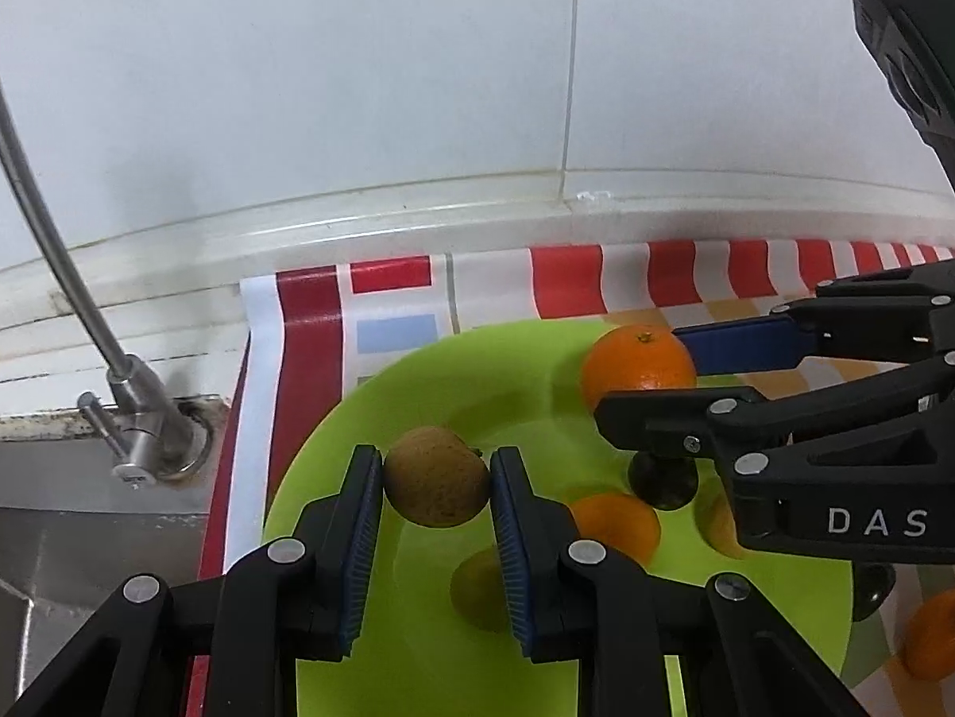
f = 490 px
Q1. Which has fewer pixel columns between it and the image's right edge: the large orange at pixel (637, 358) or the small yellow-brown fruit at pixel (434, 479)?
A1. The large orange.

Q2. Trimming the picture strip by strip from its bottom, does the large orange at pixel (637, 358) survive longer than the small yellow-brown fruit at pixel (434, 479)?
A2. Yes.

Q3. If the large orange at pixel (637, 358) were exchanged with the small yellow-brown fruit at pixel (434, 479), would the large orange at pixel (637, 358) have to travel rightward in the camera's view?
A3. No.

